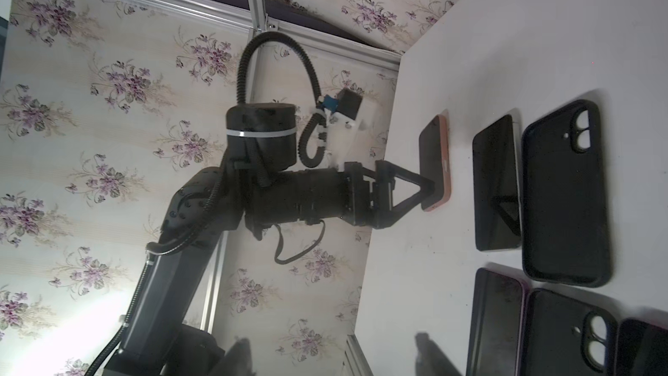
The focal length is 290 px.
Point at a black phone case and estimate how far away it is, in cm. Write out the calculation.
Location: (566, 241)
Edges: (559, 109), (568, 283)
Span in pixels = sqrt((568 - 559)^2 + (283 - 109)^2) = 174 px
Actual span: about 15.3 cm
Distance = focal length * actual span / span in pixels = 290 * 15.3 / 174 = 25.5 cm
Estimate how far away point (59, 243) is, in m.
0.695
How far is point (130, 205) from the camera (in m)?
0.724
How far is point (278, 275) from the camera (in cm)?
79.6
